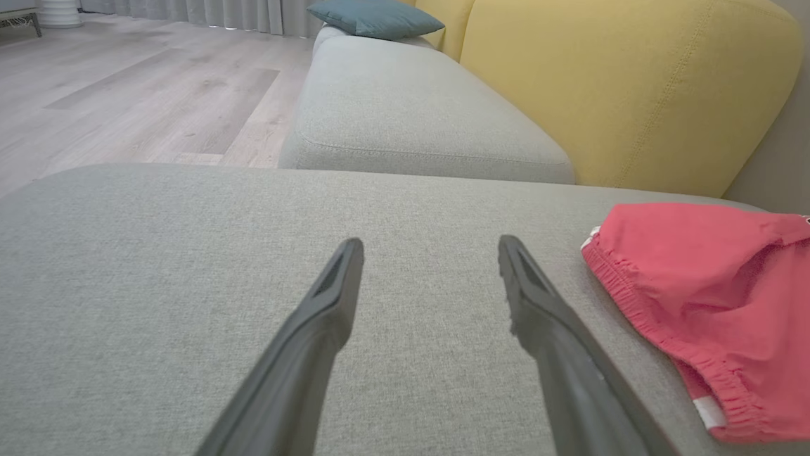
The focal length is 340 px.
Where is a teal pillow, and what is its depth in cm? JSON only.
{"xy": [375, 16], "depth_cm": 147.3}
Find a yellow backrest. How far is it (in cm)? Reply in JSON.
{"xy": [611, 69], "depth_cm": 65.5}
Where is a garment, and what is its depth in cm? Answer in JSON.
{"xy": [737, 301], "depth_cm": 23.4}
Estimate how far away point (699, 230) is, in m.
0.268
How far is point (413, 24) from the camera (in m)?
1.559
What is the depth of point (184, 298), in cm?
21.4
